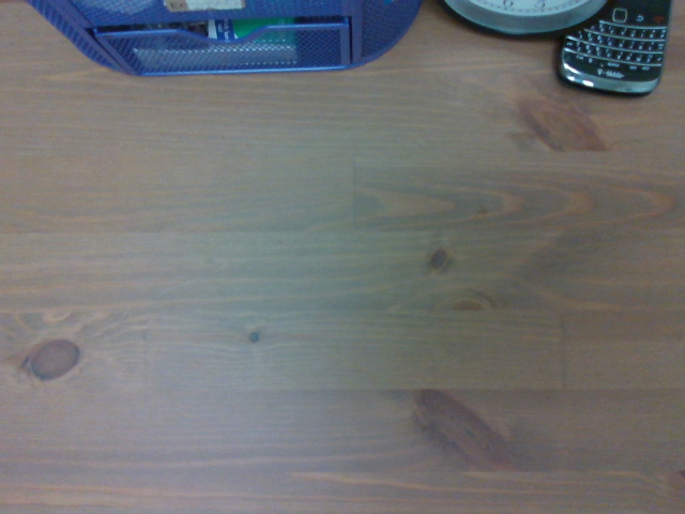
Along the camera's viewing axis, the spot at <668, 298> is 40.3 cm out.
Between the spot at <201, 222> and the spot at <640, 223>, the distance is 27.6 cm.
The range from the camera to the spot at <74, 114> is 42.2 cm.
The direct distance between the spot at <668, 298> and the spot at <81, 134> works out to 38.3 cm.
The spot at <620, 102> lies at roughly 42.0 cm from the camera.
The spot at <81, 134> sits 42.1 cm from the camera.
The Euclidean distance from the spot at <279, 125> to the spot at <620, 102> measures 21.9 cm.
